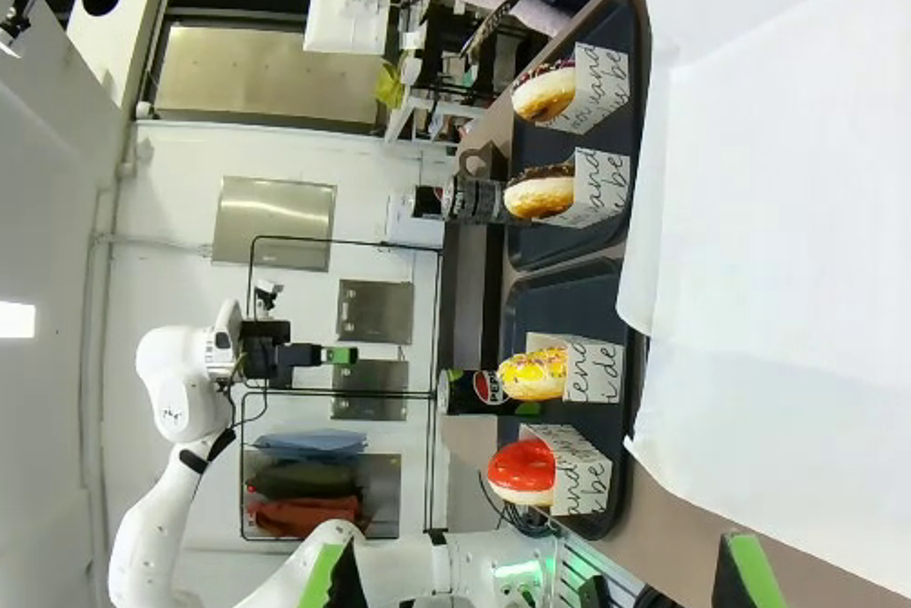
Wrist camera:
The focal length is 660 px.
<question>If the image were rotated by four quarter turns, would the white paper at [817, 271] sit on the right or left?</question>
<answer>right</answer>
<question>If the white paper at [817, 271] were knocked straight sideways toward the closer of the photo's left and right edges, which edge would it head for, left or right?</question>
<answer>right</answer>
